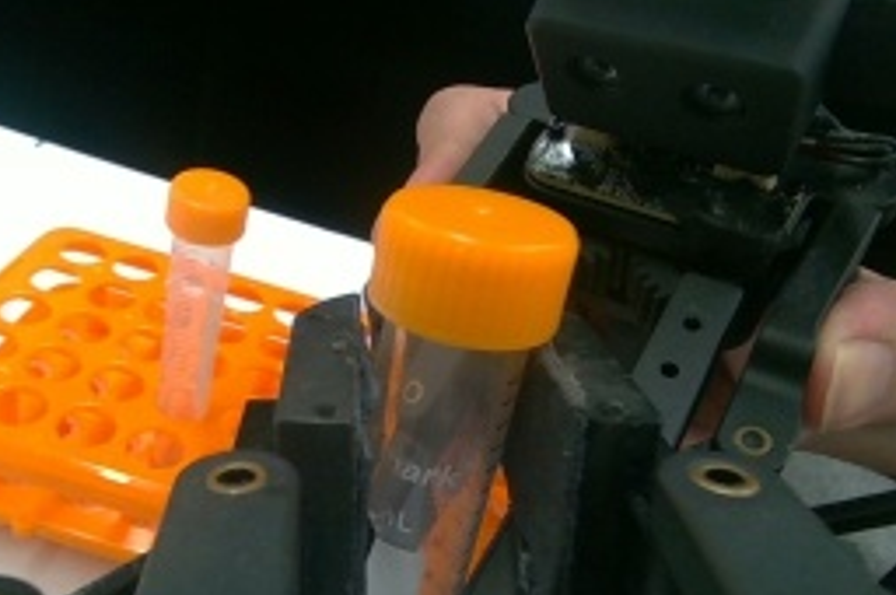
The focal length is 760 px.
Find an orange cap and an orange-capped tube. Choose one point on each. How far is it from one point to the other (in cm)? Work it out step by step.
Orange cap: pixel (474, 246), depth ≈ 7.7 cm
Orange-capped tube: pixel (208, 190), depth ≈ 19.5 cm
Difference in the image plane ≈ 5.8 cm
Depth difference = 19.5 - 7.7 = 11.8 cm
Straight-line distance = sqrt(difference in the image plane^2 + depth difference^2) = sqrt(5.8^2 + 11.8^2) = 13.1 cm
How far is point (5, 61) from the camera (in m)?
1.183
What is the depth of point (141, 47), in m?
1.086
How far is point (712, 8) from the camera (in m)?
0.100
